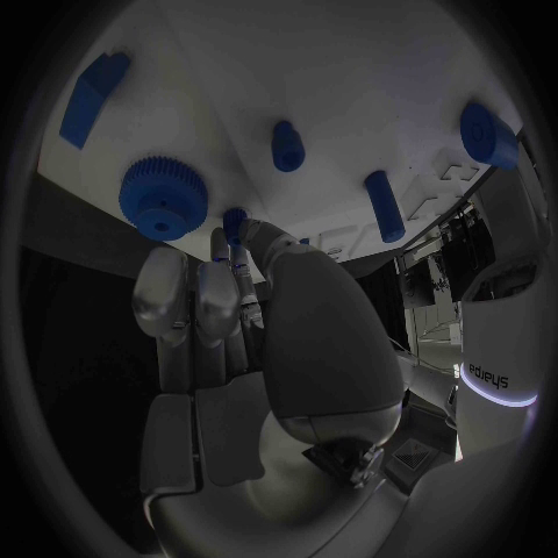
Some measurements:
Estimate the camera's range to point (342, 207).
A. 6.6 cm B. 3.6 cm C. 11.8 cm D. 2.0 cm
C.
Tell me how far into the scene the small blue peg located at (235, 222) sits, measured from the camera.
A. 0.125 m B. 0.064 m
A.
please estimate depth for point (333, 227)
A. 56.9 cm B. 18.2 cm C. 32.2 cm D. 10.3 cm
B.
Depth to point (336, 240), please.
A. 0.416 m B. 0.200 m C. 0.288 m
B.
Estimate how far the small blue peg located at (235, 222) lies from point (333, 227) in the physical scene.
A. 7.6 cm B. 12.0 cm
B.
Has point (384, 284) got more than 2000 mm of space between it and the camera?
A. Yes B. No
B.
